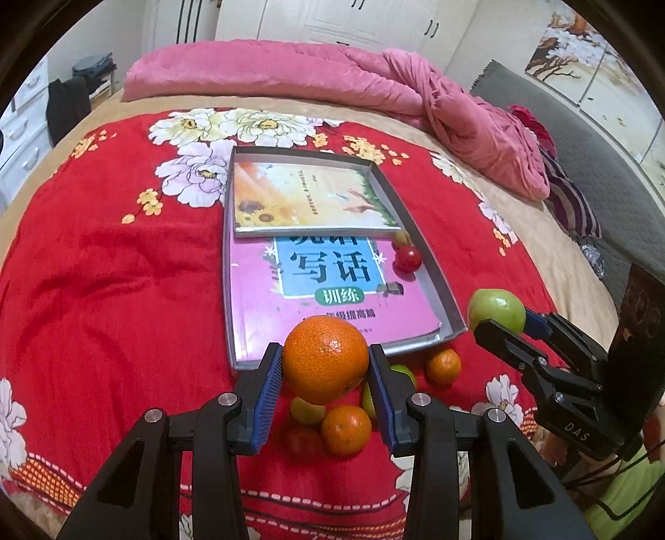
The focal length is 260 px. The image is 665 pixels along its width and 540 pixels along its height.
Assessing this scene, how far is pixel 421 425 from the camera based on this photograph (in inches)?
2.60

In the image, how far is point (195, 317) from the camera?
7.90 inches

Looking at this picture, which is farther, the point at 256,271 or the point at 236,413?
the point at 256,271

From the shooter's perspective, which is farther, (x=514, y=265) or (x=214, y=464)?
(x=514, y=265)

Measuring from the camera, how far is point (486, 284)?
1.106 ft

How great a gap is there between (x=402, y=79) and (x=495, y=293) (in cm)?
96.8

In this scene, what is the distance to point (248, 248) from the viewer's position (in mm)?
253

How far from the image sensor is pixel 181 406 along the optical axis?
0.509ft

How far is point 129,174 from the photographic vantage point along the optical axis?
250 mm

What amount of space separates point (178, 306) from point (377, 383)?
0.621 feet

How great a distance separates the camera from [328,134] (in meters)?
0.428

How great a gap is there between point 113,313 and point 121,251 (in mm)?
69

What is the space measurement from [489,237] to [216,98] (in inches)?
27.38

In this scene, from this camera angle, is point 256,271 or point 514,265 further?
point 514,265

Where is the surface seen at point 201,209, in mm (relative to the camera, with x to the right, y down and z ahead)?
(-144, -85, 258)

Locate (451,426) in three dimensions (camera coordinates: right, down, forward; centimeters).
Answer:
(3.7, 4.2, 6.1)

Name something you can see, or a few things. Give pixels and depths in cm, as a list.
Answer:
- red fruit [408, 258]: 28.2 cm
- grey tray [451, 320]: 25.4 cm
- pink book [333, 287]: 25.6 cm
- small yellowish fruit [402, 238]: 30.5 cm
- orange [325, 358]: 10.1 cm
- sunflower book [308, 200]: 30.8 cm

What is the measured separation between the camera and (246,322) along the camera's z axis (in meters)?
0.210
